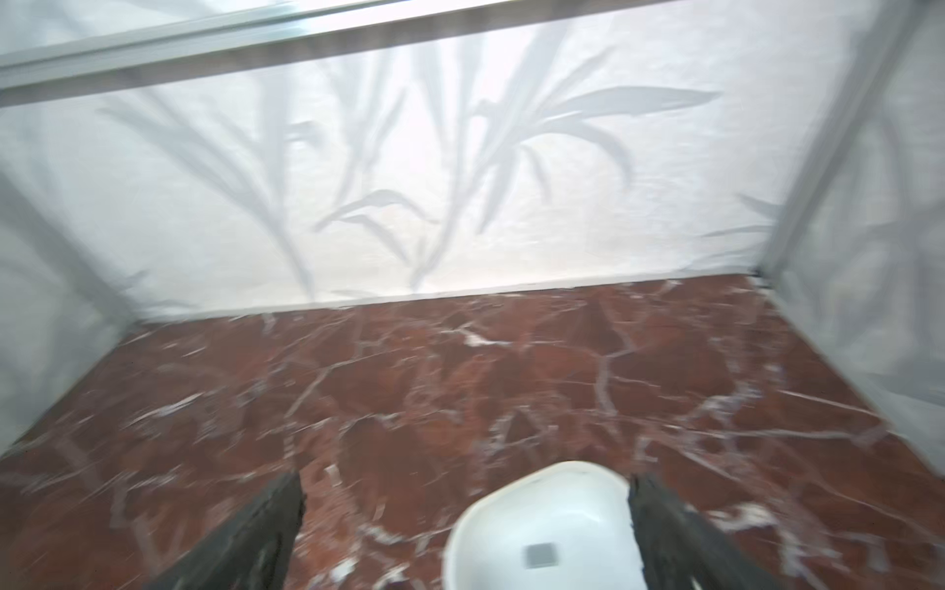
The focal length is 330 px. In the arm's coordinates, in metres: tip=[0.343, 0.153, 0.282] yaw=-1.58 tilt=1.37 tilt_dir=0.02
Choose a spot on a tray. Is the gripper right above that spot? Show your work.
Tray: pixel (562, 486)
Spot straight below the gripper: below the picture
Error right in the picture ≈ 0.059 m
Error up in the picture ≈ 0.092 m
Picture right, in the arm's axes = (cos(yaw), sin(yaw)) = (cos(-1.58), sin(-1.58)) = (-0.009, -1.000)
Picture up, in the arm's axes = (-sin(yaw), cos(yaw)) = (1.000, -0.009)
Move = error right × picture right + error up × picture up = 0.059 × (-0.009, -1.000) + 0.092 × (1.000, -0.009) = (0.091, -0.060) m
Goal = tip + move = (0.343, 0.153) + (0.091, -0.060) = (0.434, 0.093) m
Distance to move = √(0.091² + (-0.060)²) = 0.109 m
Lined up (within 0.02 m)? 0.109 ≥ 0.02, so no
